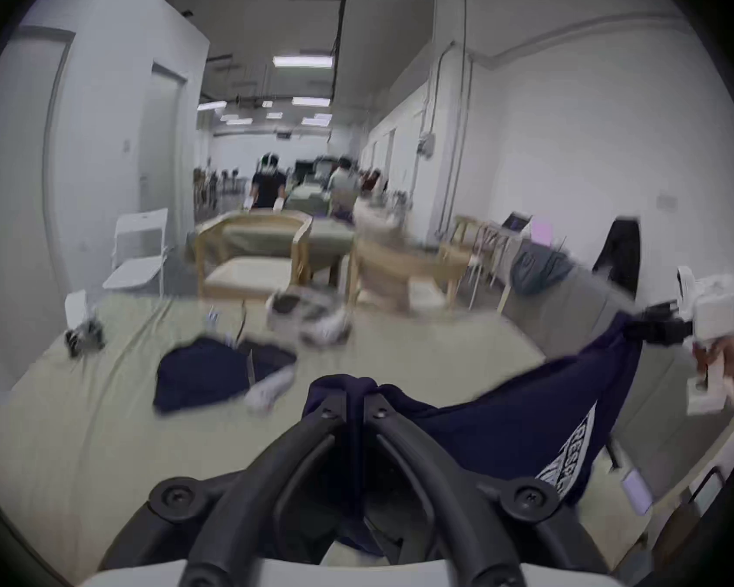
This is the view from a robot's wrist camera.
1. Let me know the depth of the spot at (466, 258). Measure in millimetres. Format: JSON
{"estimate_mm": 1087}
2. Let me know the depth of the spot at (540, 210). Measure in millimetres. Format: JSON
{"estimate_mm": 2136}
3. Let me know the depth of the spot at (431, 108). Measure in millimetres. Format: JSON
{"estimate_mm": 3285}
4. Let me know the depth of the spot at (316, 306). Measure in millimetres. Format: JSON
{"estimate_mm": 780}
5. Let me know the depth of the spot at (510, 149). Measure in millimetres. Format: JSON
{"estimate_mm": 2491}
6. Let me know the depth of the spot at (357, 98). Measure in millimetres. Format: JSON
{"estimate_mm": 5462}
